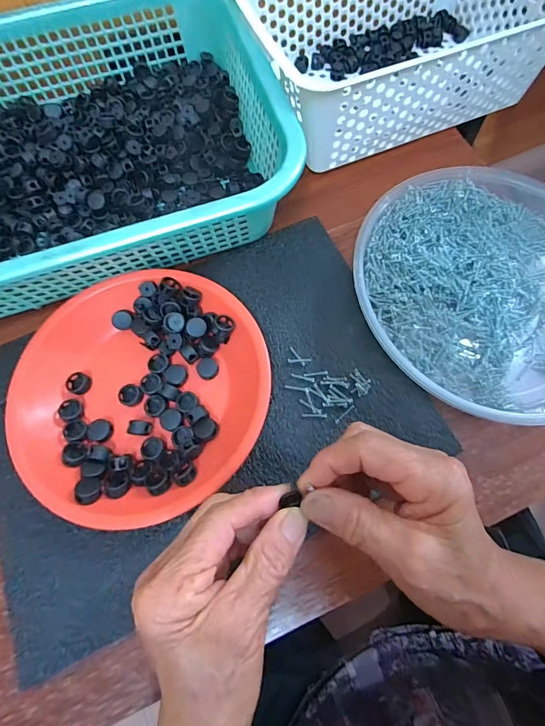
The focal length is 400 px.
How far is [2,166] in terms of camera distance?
39.8 centimetres

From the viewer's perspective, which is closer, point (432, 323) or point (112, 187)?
point (432, 323)

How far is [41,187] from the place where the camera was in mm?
388

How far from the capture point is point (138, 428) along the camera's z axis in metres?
0.318

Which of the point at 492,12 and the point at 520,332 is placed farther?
the point at 492,12

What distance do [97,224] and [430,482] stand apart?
367 millimetres

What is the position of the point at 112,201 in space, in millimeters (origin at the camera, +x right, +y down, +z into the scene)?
(-157, -164, 386)

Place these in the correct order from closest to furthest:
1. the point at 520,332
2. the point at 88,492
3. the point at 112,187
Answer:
the point at 88,492, the point at 520,332, the point at 112,187

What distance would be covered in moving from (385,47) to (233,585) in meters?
0.559

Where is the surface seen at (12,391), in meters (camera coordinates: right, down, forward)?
(-0.198, 0.017, 0.322)

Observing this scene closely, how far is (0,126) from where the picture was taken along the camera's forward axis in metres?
0.412

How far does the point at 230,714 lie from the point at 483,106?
20.85 inches

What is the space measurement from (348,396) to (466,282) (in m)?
0.146

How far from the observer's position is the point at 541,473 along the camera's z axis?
0.312 meters

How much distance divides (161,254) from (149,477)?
0.597ft

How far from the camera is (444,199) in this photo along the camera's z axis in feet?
1.155

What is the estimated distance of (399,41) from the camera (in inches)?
16.93

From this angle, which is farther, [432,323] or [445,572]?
[432,323]

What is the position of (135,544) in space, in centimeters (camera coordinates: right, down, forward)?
(-9.7, 12.7, 31.3)

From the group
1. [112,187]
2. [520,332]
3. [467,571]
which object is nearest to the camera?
[467,571]

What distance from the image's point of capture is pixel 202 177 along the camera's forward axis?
392 mm

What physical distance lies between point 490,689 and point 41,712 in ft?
0.998

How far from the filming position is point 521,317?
332 mm
